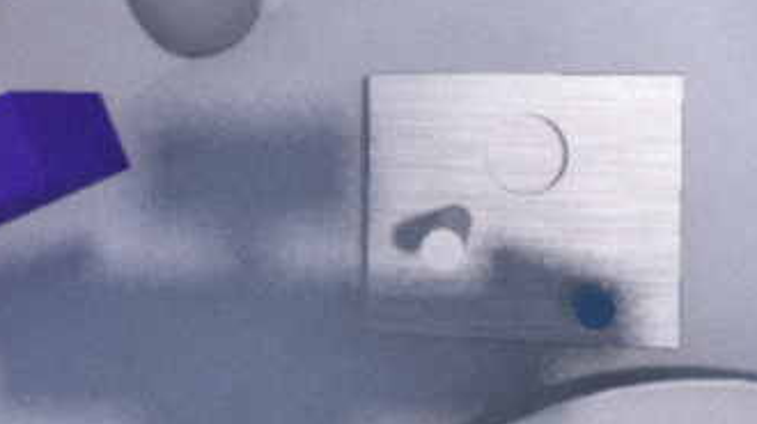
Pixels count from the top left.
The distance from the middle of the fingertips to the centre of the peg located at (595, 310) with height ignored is 5.1 centimeters.
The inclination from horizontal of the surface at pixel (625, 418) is 29 deg.
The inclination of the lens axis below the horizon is 81 deg.
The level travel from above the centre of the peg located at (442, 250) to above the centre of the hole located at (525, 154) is 2.7 centimeters.
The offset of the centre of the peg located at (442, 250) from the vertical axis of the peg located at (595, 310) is 4.2 centimeters.
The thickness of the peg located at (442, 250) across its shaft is 0.9 centimeters.
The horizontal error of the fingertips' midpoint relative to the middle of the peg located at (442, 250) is 0.9 centimeters.
